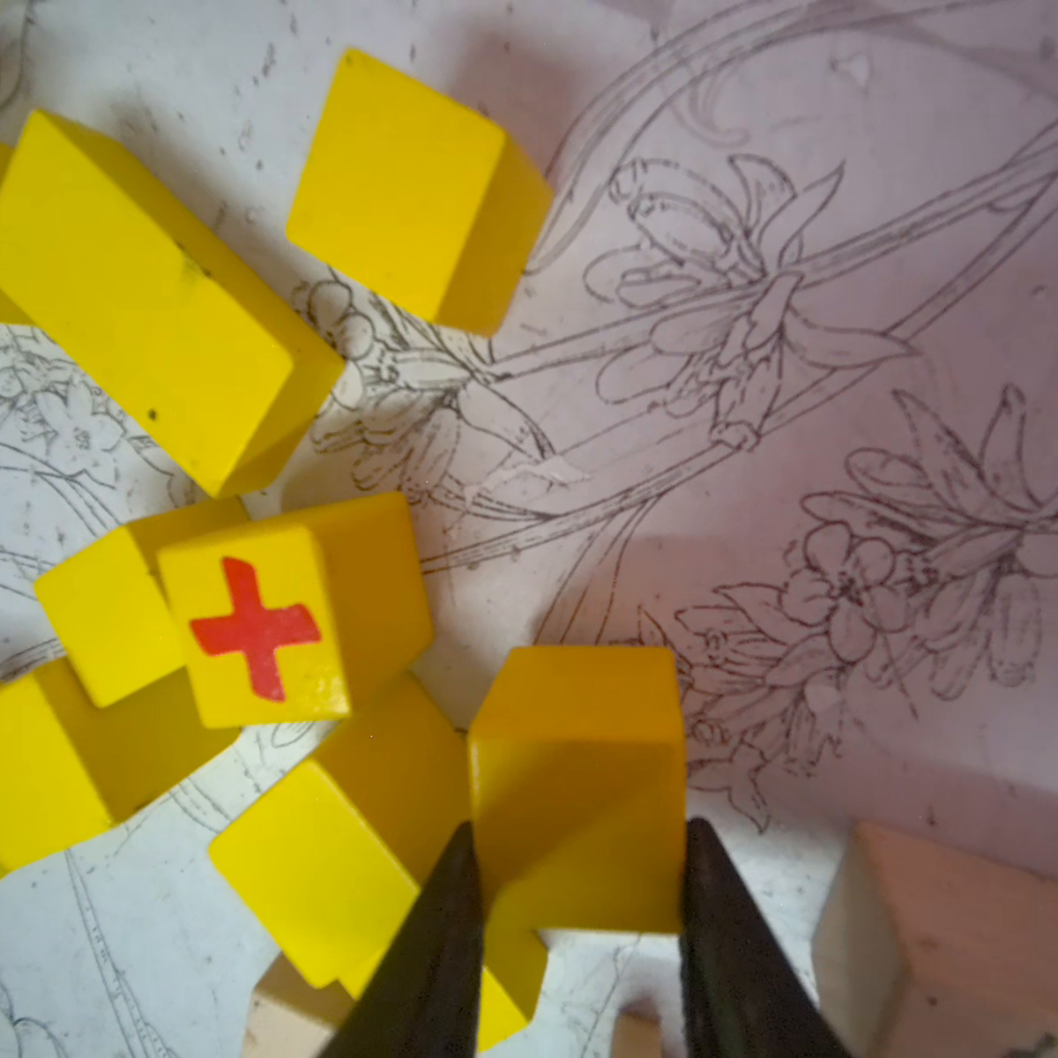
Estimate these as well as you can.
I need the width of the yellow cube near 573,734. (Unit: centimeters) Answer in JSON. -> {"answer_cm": 3.0}
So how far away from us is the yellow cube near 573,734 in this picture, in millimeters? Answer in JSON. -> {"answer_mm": 82}
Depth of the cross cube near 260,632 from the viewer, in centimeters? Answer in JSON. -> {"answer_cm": 9.0}
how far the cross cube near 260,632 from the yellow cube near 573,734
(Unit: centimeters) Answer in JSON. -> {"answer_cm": 5.0}
